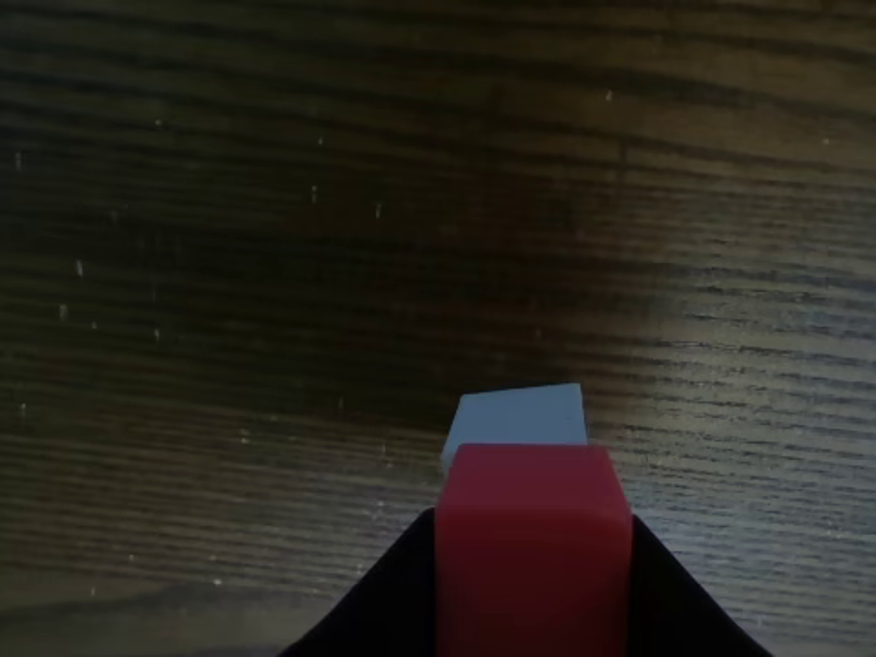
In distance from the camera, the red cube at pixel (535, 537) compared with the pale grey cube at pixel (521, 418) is closer.
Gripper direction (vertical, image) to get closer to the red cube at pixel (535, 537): up.
